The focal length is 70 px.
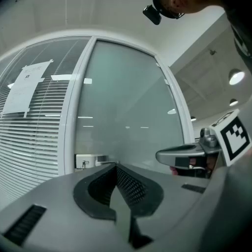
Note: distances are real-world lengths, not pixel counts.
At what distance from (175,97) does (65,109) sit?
99.6 centimetres

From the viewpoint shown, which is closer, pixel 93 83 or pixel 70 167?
pixel 70 167

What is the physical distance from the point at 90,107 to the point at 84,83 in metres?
0.19

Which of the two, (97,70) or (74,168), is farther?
(97,70)

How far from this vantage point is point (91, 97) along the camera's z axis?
0.41m

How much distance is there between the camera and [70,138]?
274 millimetres

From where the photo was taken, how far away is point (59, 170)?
0.702 feet

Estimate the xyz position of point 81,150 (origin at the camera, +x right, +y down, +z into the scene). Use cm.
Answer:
(-21.8, 12.5, 32.2)

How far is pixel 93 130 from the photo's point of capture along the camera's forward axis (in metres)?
0.38

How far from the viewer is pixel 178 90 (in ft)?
2.51

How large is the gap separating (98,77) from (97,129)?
0.39 m

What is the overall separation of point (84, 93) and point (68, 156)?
365mm

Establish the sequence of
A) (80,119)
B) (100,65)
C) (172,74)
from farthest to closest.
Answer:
(172,74) → (100,65) → (80,119)

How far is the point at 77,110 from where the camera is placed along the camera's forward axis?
0.35m

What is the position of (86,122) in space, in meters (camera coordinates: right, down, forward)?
(-0.213, -0.018, 0.364)

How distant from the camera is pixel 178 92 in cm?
75.5

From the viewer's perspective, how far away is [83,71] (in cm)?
39.0
